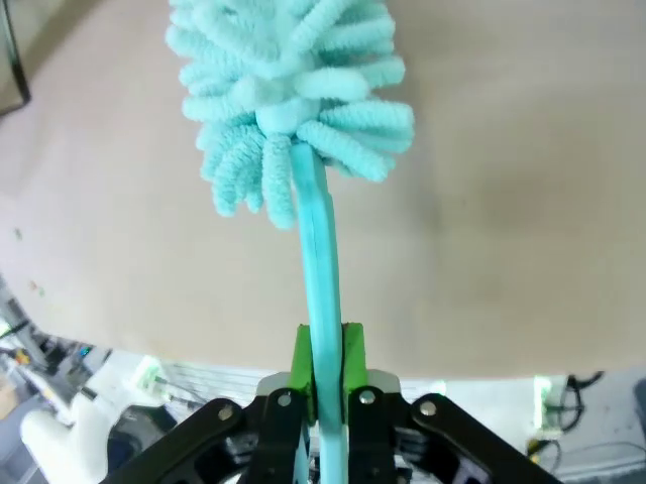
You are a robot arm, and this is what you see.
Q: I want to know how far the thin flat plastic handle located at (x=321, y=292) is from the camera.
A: 110 mm
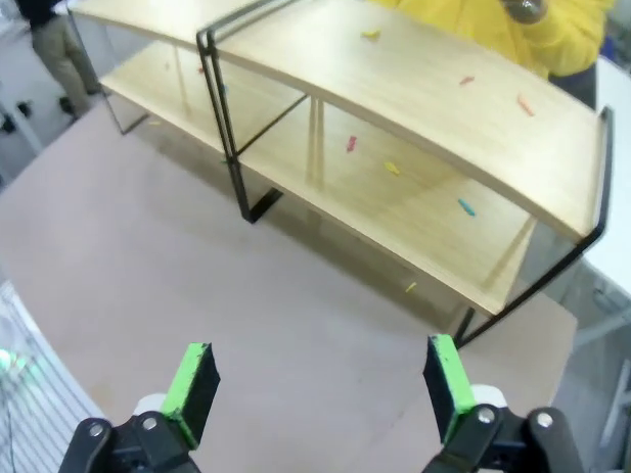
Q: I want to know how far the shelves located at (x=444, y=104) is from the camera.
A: 300 mm
